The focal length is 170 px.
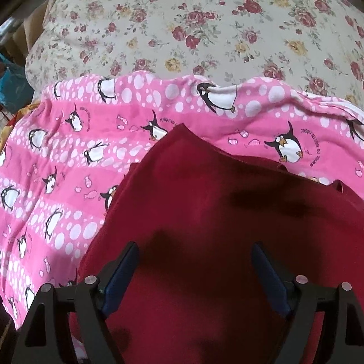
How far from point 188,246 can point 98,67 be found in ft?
1.181

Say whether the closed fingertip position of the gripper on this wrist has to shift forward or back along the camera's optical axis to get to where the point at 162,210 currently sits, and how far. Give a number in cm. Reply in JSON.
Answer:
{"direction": "forward", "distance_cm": 2.4}

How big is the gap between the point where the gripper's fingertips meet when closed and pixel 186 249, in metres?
0.008

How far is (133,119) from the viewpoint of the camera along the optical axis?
10.28 inches

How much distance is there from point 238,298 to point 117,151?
251 mm

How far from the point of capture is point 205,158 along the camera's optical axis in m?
0.154

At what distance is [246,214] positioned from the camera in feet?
0.448

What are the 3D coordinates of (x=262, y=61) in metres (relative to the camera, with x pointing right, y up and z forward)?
(0.098, 0.158, 0.163)

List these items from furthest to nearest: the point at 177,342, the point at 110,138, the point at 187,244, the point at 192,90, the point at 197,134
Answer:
the point at 110,138 > the point at 197,134 > the point at 192,90 > the point at 187,244 > the point at 177,342

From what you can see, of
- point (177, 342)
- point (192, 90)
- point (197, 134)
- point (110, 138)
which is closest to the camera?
point (177, 342)

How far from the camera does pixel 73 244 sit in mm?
180

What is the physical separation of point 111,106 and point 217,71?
0.175 m

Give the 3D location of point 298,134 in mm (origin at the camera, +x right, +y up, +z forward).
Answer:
(143, 63, 174)

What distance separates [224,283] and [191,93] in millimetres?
205

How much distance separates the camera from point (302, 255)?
0.107m

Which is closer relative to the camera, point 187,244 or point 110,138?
point 187,244

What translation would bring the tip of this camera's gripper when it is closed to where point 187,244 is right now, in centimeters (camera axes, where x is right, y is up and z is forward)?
(-0.5, 0.0, 0.7)

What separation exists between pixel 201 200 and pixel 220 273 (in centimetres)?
6.4

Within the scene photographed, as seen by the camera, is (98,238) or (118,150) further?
(118,150)

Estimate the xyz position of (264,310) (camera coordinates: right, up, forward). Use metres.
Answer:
(0.059, -0.091, 0.088)

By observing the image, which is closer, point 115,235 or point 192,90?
point 115,235

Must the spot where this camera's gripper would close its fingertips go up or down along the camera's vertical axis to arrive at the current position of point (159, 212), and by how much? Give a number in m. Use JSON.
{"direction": "up", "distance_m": 0.022}

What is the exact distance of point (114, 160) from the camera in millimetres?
250

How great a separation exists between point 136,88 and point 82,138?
0.508 feet

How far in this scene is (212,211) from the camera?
142 mm

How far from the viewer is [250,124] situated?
19.5 cm

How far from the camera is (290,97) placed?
0.467 feet
